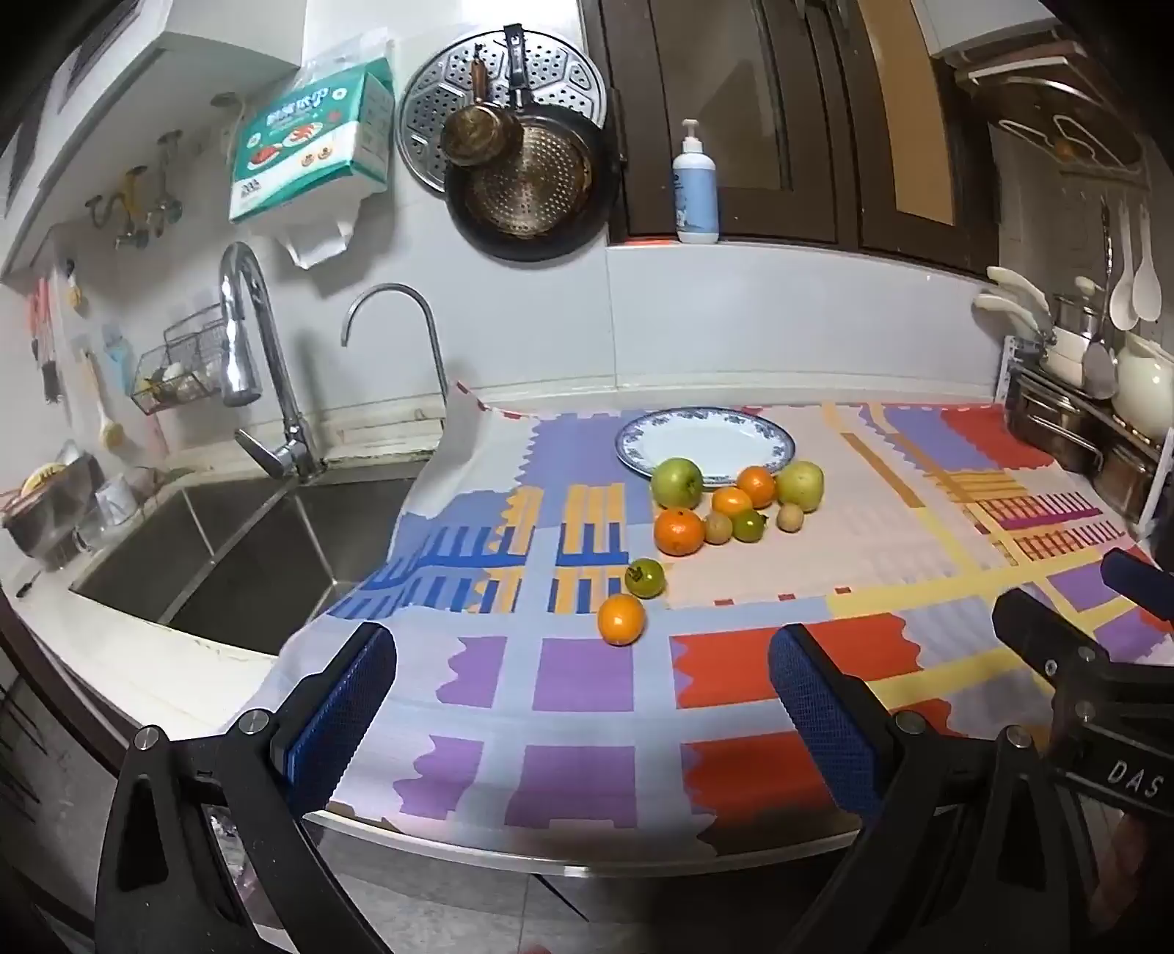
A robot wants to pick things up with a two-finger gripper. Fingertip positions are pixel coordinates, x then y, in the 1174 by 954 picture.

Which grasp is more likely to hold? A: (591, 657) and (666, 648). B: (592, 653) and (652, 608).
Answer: B

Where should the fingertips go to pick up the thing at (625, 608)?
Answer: [[585, 630], [659, 626]]

